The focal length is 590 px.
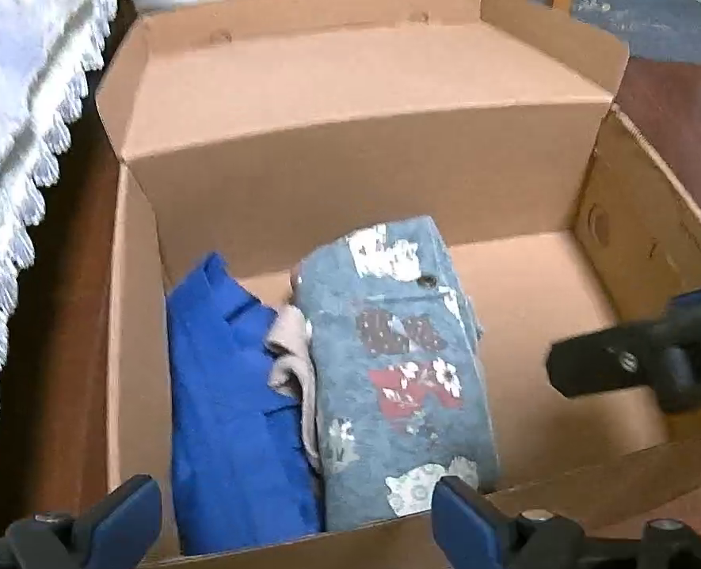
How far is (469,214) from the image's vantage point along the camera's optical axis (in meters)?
0.390

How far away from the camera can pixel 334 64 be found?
401 mm

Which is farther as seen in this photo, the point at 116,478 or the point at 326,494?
the point at 326,494

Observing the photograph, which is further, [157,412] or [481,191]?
[481,191]

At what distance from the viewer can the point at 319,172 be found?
1.121 feet

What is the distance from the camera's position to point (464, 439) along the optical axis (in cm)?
26.8

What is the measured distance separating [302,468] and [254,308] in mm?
92

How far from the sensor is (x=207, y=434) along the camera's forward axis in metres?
0.276

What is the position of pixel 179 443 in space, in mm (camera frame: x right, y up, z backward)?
(-82, -76, -270)

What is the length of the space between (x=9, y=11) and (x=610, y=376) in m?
0.532

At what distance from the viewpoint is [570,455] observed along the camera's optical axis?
308 millimetres

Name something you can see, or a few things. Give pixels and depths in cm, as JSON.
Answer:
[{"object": "cardboard box", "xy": [615, 483], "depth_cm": 21.2}, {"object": "grey mat", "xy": [687, 32], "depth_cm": 104.8}, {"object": "folded blue bag", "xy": [230, 412], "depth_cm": 28.3}]

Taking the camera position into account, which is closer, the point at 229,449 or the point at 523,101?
the point at 229,449

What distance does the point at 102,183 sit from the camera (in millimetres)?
721

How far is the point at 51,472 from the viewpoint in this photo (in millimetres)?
467

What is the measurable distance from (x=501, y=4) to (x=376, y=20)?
0.111 metres

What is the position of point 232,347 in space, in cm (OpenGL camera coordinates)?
(-6.1, -3.2, -30.3)

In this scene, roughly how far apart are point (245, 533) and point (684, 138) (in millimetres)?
847
